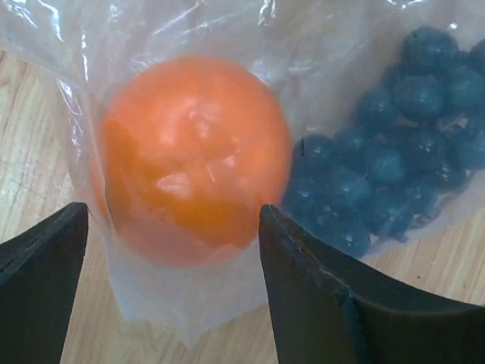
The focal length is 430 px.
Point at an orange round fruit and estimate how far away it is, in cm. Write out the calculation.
Location: (194, 139)
Edges: (192, 266), (196, 57)
Apparent size = √((196 − 192)² + (266 − 57)²) = 209 px
Physical size ≈ 8.5 cm
Distance = focal length × physical size / apparent size = 430 × 8.5 / 209 = 17.5 cm
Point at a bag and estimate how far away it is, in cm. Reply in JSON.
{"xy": [207, 33], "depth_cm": 21.0}
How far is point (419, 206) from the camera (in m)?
0.180
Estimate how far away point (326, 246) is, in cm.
10.4
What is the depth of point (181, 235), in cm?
16.5
